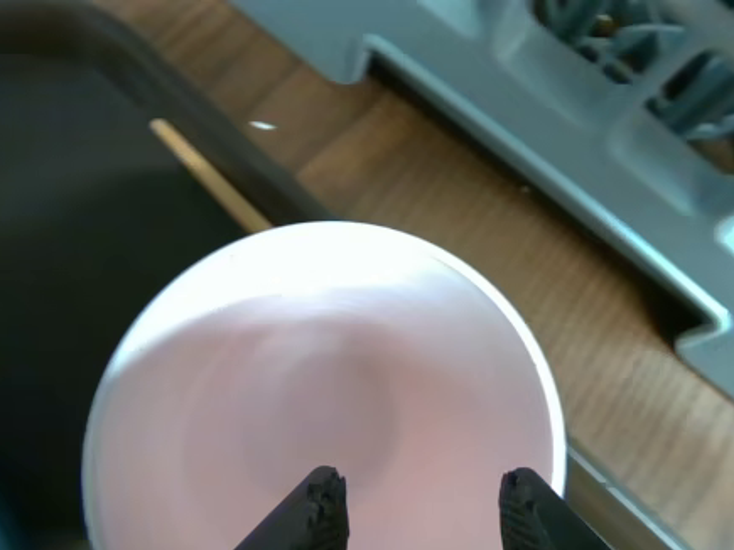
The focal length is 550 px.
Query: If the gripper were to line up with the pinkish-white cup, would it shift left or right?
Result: left
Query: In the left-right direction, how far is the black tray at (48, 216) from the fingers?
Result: 113 mm to the left
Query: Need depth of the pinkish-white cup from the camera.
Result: around 148 mm
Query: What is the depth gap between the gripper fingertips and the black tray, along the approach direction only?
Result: around 89 mm
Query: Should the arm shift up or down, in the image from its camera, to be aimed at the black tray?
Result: up
